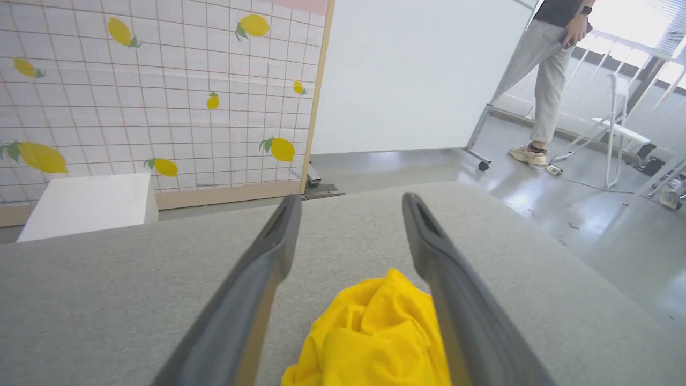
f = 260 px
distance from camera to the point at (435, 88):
130 centimetres
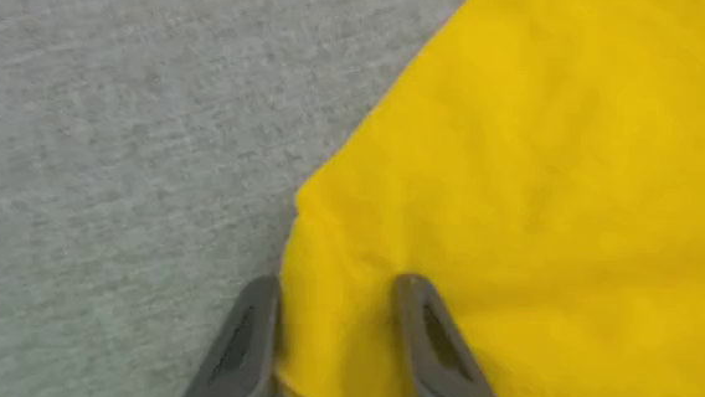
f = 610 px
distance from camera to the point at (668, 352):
10 centimetres
